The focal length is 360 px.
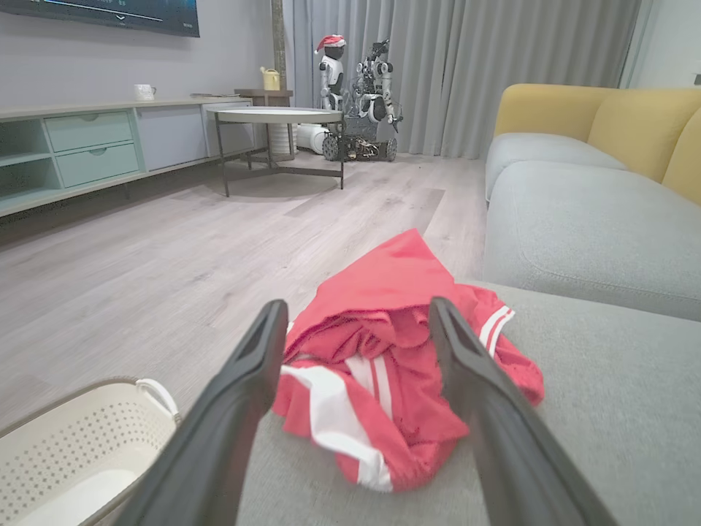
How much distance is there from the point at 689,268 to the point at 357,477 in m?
0.688

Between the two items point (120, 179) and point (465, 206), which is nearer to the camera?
point (120, 179)

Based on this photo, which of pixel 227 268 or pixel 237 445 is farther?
pixel 227 268

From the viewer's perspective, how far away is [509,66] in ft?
10.533

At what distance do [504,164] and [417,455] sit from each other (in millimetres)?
1750

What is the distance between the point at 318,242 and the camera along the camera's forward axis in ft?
5.096

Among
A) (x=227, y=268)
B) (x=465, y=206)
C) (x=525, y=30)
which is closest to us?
(x=227, y=268)

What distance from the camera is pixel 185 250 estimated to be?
1451 mm

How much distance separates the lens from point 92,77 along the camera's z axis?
189.0cm

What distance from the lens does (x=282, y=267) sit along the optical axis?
1.329 m

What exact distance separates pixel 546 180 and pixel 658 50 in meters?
2.175

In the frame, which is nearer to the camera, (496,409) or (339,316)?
(496,409)

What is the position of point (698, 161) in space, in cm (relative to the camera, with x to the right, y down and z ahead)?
(114.8, -33.9, 112.6)

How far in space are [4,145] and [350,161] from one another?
231.4cm

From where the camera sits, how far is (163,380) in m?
0.810

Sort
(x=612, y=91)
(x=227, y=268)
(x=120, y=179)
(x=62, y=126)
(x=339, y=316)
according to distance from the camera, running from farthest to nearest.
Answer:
(x=612, y=91) > (x=120, y=179) > (x=62, y=126) > (x=227, y=268) > (x=339, y=316)

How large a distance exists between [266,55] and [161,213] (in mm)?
2146

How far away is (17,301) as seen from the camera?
108.2 centimetres

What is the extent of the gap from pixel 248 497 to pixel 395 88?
3914 millimetres

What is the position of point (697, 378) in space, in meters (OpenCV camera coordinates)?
(0.317, 0.105, 0.303)

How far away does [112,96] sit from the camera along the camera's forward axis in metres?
2.012

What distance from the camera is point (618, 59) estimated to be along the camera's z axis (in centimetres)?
291.4

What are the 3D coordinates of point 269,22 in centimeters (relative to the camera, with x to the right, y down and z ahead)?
(-70.5, -211.1, 317.9)
